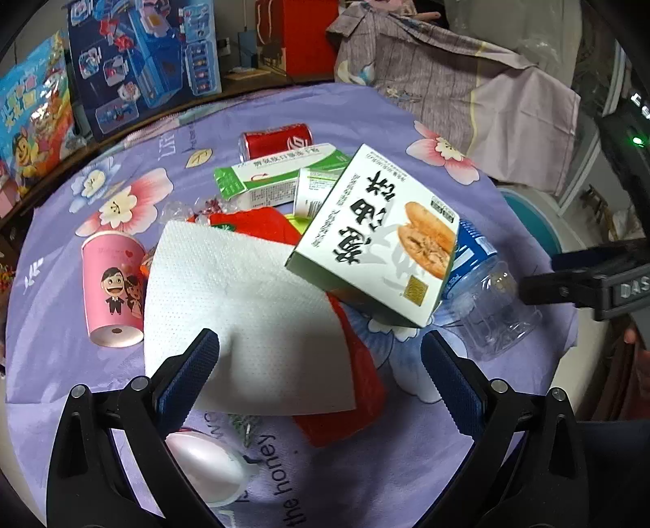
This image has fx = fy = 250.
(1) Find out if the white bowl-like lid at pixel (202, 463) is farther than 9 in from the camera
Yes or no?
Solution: no
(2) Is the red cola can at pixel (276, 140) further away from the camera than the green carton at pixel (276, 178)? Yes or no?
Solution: yes
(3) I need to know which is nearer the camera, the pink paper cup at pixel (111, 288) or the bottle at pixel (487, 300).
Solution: Going with the pink paper cup.
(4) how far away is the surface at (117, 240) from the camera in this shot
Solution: Depth: 16.5 cm.
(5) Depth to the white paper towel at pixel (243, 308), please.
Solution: About 14.6 cm.
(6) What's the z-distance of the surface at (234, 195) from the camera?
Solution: Its depth is about 23.4 cm.
